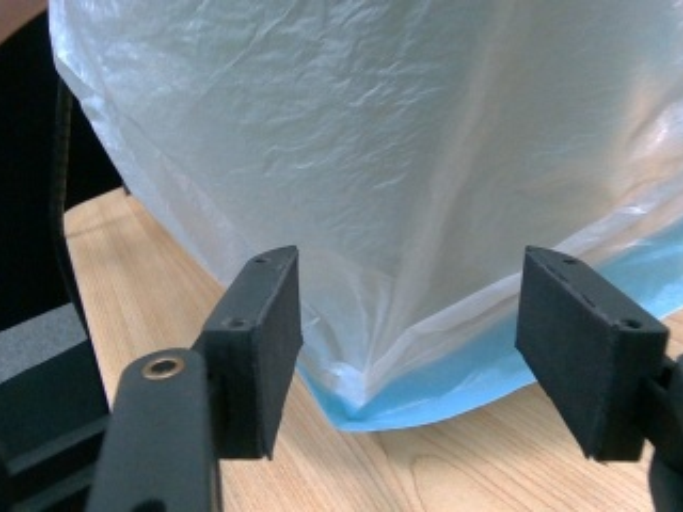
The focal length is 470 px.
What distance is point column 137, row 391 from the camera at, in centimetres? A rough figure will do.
Approx. 6 cm
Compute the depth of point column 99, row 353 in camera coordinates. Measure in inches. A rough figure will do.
Approx. 11 in
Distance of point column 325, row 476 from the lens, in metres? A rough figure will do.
Approx. 0.18 m
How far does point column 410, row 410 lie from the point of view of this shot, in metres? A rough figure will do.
Approx. 0.16 m
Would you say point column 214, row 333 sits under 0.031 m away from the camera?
No
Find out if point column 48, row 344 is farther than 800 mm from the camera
Yes
